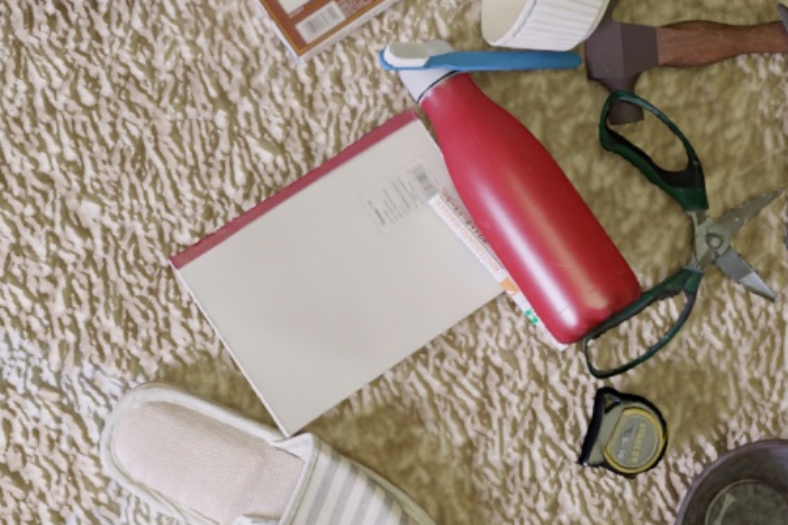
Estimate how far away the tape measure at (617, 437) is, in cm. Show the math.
Opposite edges: (588, 423), (667, 445)
Real span parallel to the image plane ≈ 6.0 cm
Span in the image = √((667 - 588)² + (445 - 423)²) = 82 px
Focal length ≈ 1430 px
Depth = focal length · real span / span in the image = 1430 · 6.0 / 82 = 104.6 cm
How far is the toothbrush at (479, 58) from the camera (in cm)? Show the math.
Opposite edges: (377, 57), (580, 57)
Real span parallel to the image plane ≈ 14.3 cm
Span in the image = 580 - 377 = 203 px
Depth = focal length · real span / span in the image = 1430 · 14.3 / 203 = 100.7 cm
